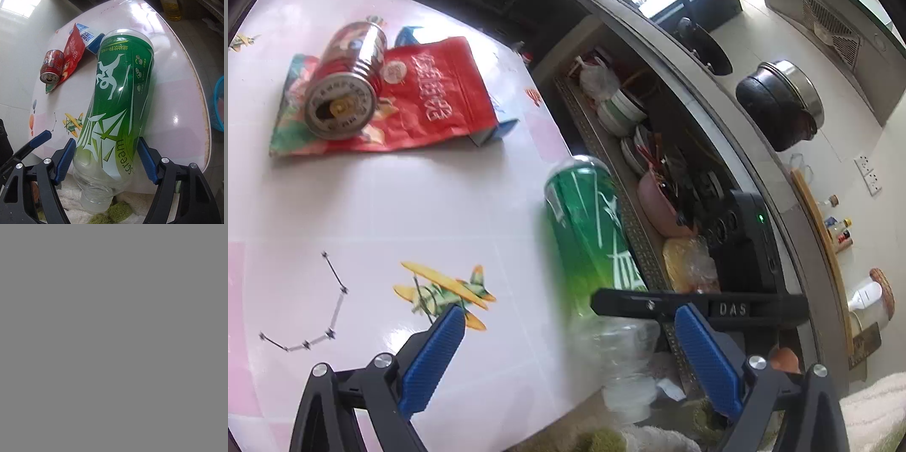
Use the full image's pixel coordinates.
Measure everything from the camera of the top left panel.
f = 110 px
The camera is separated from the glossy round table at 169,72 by 12 cm.
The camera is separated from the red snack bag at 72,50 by 23 cm.
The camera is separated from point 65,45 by 33 cm.
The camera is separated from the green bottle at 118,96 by 9 cm.
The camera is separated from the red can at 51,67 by 23 cm.
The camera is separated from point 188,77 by 11 cm.
